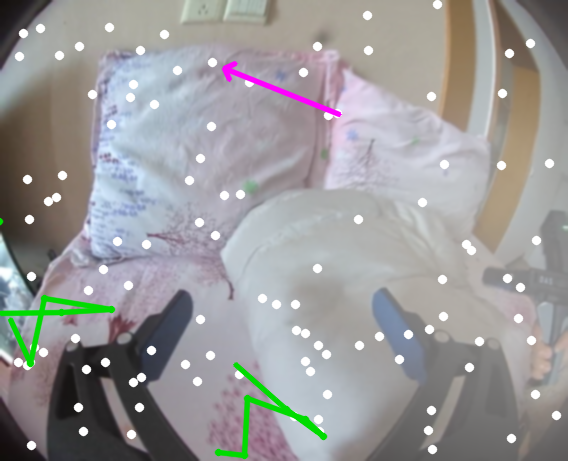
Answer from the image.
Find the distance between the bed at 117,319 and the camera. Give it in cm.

About 21.7 centimetres

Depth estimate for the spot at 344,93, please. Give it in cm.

About 34.1 centimetres

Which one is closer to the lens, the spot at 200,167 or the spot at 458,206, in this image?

The spot at 200,167

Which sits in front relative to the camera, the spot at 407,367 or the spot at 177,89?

The spot at 407,367

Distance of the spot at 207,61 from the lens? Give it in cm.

About 25.0 centimetres

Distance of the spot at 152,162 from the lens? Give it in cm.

About 27.6 centimetres

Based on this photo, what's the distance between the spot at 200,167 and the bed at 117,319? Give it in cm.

About 25.1 centimetres

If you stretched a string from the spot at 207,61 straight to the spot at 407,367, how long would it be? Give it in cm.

About 41.1 centimetres

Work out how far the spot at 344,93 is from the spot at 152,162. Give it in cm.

About 35.7 centimetres

